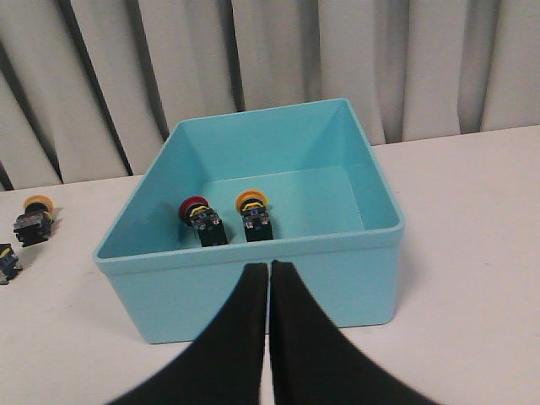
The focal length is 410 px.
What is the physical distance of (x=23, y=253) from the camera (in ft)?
1.792

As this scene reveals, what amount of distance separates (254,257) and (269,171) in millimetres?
327

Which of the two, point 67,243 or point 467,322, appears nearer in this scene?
point 467,322

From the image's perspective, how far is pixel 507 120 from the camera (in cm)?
67.0

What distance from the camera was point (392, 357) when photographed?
0.342 meters

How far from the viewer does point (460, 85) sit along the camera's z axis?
0.638 metres

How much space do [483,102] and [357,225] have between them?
0.339 meters

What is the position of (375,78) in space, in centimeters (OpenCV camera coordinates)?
(16.1, -17.1, 62.4)

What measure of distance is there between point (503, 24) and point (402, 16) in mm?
140

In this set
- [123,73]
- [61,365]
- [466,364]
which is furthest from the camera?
[123,73]

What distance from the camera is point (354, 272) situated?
0.320m

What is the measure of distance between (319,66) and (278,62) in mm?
73

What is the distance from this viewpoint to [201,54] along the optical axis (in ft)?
1.979

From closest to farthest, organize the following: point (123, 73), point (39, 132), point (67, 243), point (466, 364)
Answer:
1. point (466, 364)
2. point (67, 243)
3. point (123, 73)
4. point (39, 132)

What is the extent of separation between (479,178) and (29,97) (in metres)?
0.672

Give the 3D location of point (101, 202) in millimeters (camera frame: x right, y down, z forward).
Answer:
(-255, 15, 644)

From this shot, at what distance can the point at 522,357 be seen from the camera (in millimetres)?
325

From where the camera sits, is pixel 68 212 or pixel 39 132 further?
pixel 39 132

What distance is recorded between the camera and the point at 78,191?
2.247 ft

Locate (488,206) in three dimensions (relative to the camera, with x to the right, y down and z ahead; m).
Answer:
(0.262, 0.016, 0.495)

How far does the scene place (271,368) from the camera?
10.1 cm

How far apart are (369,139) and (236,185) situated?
0.231m
